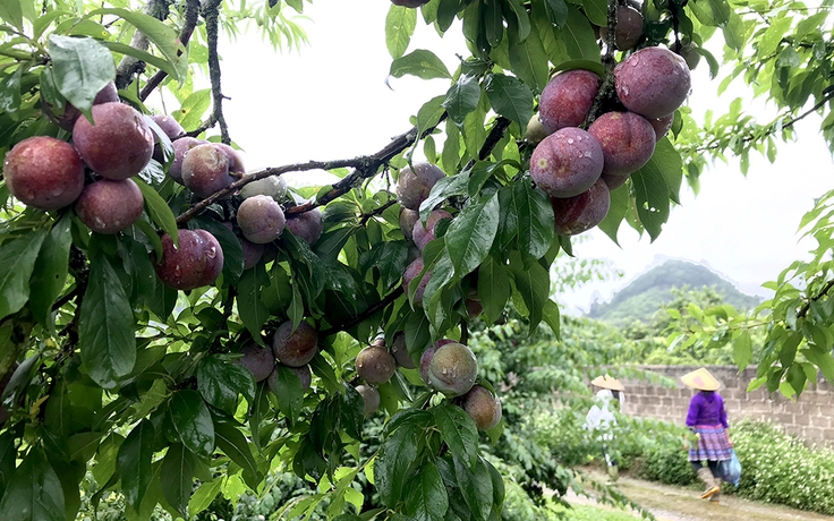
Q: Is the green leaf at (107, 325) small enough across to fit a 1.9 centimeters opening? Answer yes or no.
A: No.
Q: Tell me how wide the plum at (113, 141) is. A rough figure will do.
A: About 5 centimeters.
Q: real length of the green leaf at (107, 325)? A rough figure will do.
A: About 8 centimeters.
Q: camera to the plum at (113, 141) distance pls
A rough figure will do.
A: About 45 centimeters.
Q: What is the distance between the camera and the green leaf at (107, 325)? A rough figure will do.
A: About 48 centimeters.
